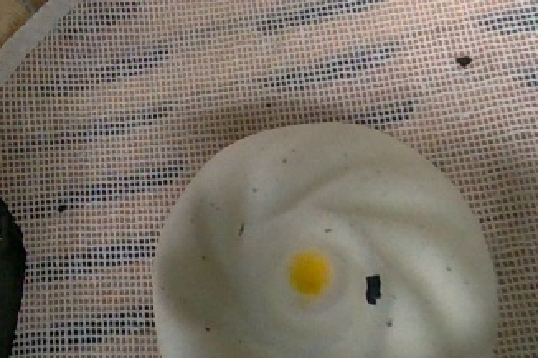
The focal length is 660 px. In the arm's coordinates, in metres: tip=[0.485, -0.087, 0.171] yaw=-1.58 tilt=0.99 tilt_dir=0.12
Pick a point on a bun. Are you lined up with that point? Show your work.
Bun: pixel (320, 322)
Going straight down, the gripper lands at: (287, 244)
Error right in the picture ≈ 0.005 m
Error up in the picture ≈ -0.012 m
Picture right, in the arm's axes = (cos(yaw), sin(yaw)) = (cos(-1.58), sin(-1.58)) = (-0.009, -1.000)
Picture up, in the arm's axes = (-sin(yaw), cos(yaw)) = (1.000, -0.009)
Move = error right · picture right + error up · picture up = 0.005 · (-0.009, -1.000) + (-0.012) · (1.000, -0.009) = (-0.012, -0.005) m
New position = tip + move = (0.485, -0.087) + (-0.012, -0.005) = (0.473, -0.092) m
Length of the move = √((-0.012)² + (-0.005)²) = 0.013 m
Lined up (within 0.02 m)? 0.013 < 0.02, so yes
